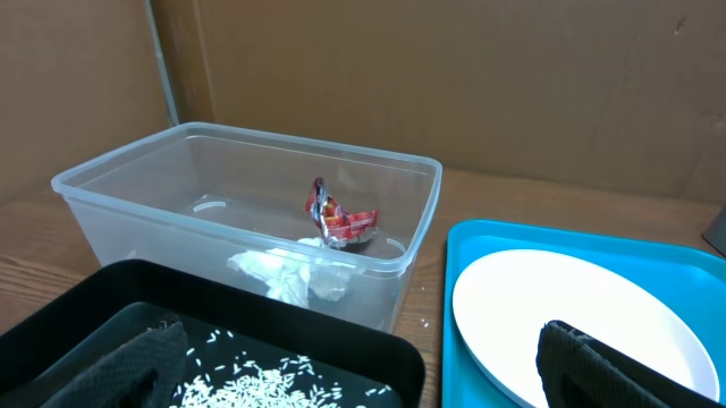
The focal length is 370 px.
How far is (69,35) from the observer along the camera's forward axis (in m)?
0.52

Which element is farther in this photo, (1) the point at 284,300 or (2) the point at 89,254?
(2) the point at 89,254

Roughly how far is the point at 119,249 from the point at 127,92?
1.409 feet

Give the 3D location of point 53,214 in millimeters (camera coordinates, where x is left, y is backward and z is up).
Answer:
(375, -441, -12)

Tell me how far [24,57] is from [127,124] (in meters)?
0.18

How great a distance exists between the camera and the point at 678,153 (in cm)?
51.4

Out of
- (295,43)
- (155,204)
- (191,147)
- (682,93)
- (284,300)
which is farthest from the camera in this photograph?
(295,43)

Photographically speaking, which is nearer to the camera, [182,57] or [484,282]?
[484,282]

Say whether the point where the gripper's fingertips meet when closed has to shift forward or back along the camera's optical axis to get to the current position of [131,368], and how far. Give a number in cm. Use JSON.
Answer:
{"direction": "back", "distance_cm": 2.3}

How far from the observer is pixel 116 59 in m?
0.60

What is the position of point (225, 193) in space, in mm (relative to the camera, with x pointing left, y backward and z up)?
(179, -474, 15)

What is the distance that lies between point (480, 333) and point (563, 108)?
38.1cm

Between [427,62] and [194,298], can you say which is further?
[427,62]

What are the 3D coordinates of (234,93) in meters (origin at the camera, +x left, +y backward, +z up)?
(0.240, -0.677, 0.205)

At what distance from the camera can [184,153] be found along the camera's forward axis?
1.446 feet

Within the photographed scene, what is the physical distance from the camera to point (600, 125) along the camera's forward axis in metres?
0.52

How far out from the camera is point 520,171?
23.11 inches

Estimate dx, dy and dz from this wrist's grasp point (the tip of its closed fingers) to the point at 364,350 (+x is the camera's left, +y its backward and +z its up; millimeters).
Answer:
(-1, -165, -70)

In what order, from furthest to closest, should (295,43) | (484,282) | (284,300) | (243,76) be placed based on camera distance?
1. (243,76)
2. (295,43)
3. (484,282)
4. (284,300)

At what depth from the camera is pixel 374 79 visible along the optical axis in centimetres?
58.5

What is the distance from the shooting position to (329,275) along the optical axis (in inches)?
10.19

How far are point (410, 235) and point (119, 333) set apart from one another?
11.27 inches

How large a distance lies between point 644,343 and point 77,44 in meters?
0.77

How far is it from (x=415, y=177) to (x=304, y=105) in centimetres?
33.4

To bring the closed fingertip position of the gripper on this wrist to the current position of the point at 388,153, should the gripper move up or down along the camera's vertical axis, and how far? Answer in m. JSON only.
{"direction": "up", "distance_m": 0.088}

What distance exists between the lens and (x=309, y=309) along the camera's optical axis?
263 mm

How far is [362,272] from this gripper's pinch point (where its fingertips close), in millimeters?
146
